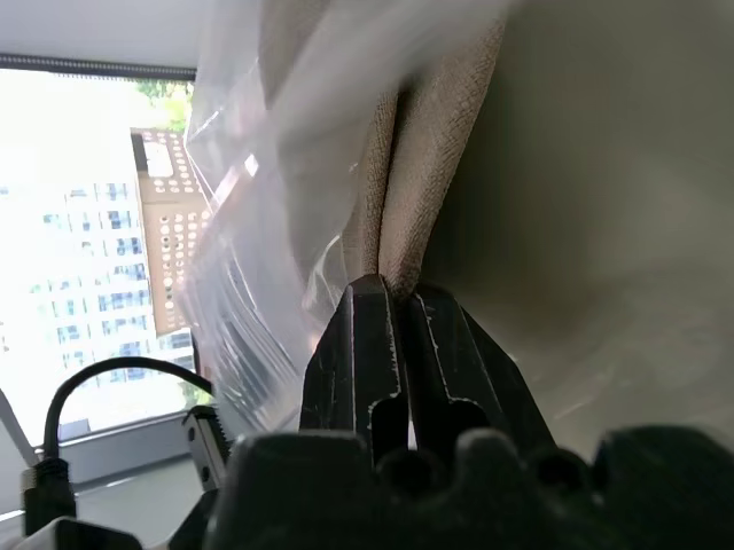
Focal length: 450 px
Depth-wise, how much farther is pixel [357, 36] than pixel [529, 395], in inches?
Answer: 2.9
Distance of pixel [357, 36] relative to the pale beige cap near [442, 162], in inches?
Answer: 3.1
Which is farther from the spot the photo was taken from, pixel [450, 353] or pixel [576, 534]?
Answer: pixel [450, 353]
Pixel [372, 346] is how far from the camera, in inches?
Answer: 2.8
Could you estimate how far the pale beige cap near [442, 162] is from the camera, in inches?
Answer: 3.4
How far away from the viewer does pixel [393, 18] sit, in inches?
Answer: 5.2
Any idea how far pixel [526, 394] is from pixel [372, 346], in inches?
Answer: 1.0
